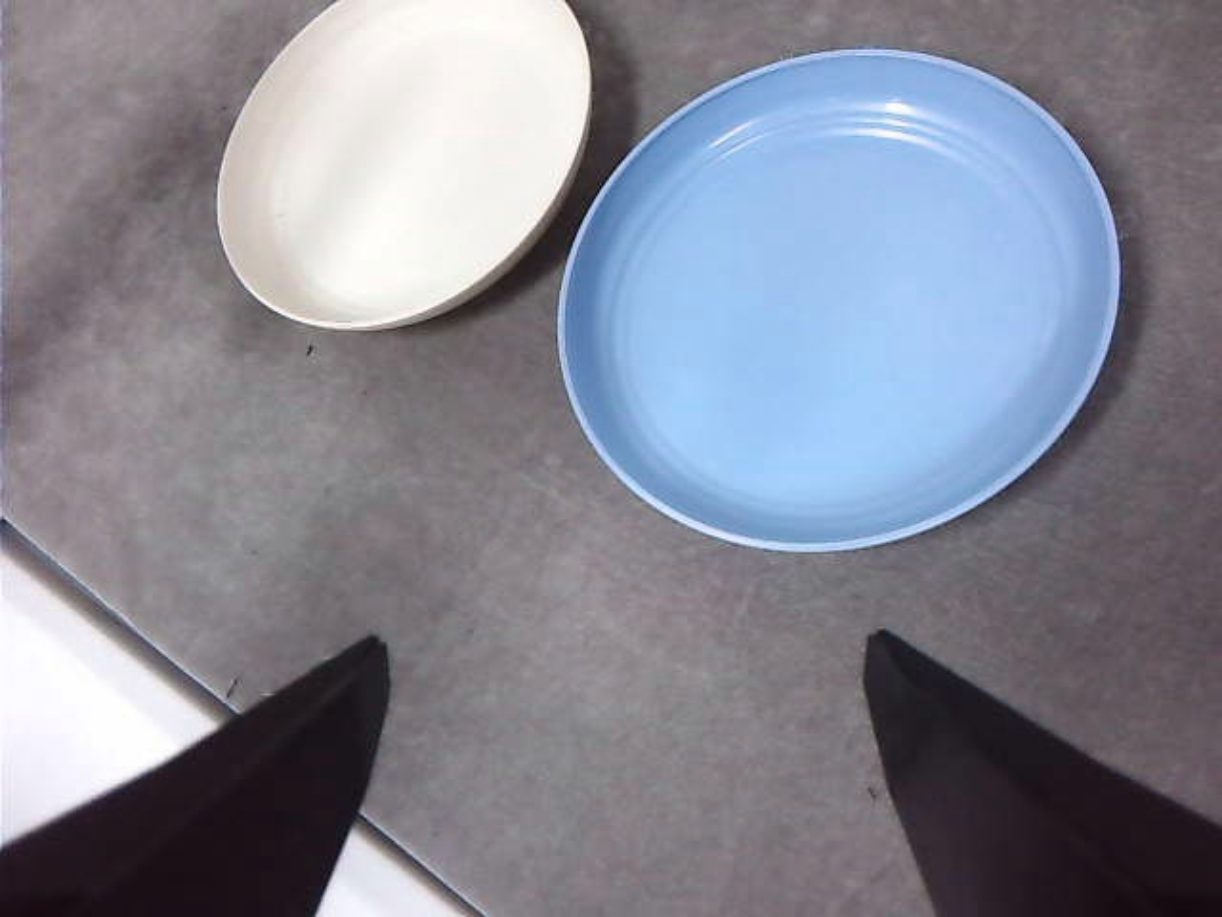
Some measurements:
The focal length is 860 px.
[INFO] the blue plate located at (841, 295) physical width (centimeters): 19.8
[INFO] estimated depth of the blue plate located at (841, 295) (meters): 0.334
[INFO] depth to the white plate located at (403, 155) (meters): 0.423
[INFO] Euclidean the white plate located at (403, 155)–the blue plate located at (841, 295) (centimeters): 22.8
